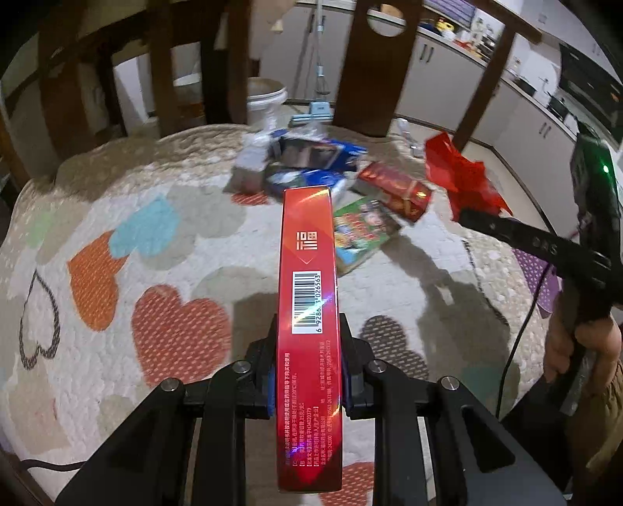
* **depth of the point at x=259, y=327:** 0.178 metres
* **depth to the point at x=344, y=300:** 0.201 metres
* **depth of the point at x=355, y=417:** 0.065 metres
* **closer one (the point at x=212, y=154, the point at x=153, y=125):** the point at x=212, y=154
